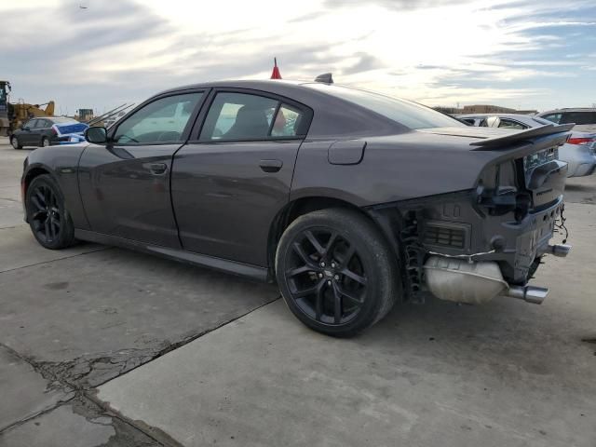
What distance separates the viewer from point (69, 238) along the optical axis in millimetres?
4590

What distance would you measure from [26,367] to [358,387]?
1.71 meters

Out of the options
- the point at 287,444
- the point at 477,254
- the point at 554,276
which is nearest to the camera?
the point at 287,444

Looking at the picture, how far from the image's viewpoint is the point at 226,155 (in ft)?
10.7

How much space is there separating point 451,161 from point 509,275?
0.66 meters

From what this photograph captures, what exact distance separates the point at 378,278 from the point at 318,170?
0.70 meters

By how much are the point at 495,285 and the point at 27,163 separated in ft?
14.3

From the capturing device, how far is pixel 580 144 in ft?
29.8

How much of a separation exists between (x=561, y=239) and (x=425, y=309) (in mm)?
2776

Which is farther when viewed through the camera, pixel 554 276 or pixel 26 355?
pixel 554 276

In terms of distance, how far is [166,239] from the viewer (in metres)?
3.72

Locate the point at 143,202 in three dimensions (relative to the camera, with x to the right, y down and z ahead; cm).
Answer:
(-116, -16, 375)

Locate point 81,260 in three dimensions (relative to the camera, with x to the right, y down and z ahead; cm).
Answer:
(-192, 33, 440)

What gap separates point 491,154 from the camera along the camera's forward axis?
7.80 ft

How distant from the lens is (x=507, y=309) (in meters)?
3.40

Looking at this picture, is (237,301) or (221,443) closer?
(221,443)

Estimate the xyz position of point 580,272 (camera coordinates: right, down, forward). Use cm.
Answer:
(236, 41, 415)

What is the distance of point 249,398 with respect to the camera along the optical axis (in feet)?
7.62

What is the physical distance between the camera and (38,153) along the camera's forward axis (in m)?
4.69

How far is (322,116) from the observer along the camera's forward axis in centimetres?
299

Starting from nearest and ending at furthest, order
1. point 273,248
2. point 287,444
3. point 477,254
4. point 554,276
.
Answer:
point 287,444 < point 477,254 < point 273,248 < point 554,276

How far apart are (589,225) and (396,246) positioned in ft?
14.6

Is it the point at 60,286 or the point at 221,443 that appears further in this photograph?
the point at 60,286
